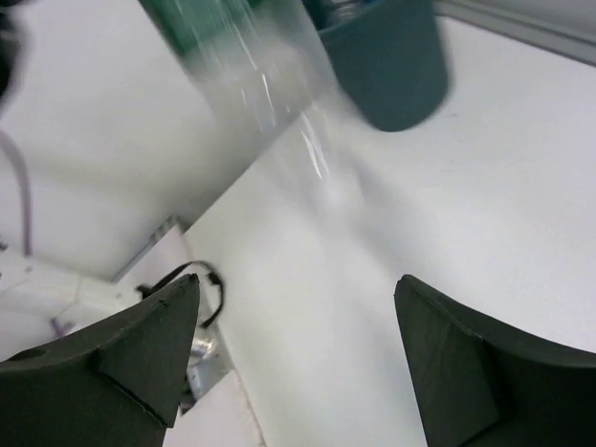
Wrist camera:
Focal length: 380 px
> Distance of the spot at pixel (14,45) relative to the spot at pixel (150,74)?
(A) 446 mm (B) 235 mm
(A)
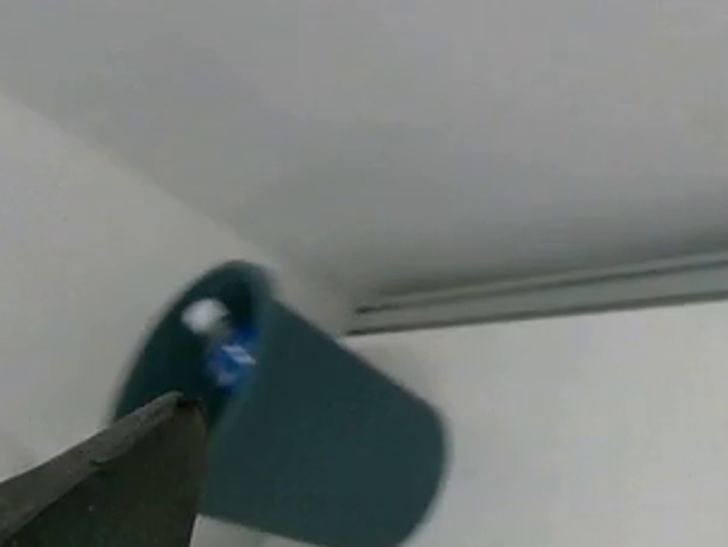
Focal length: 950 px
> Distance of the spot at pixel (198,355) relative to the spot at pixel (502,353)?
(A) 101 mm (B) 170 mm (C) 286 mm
(C)
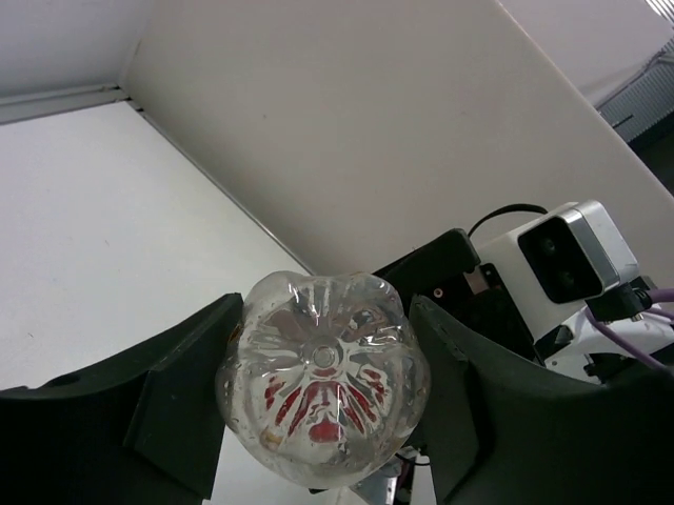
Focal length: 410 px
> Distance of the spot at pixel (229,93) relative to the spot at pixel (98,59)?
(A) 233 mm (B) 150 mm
(A)
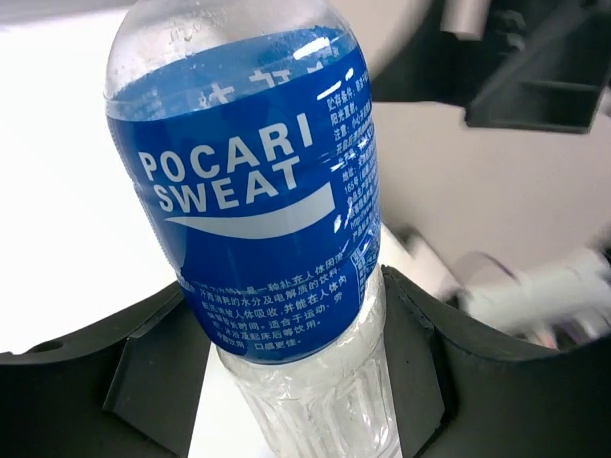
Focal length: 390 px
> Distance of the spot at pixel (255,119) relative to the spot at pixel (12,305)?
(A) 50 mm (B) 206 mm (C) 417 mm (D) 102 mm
(C)
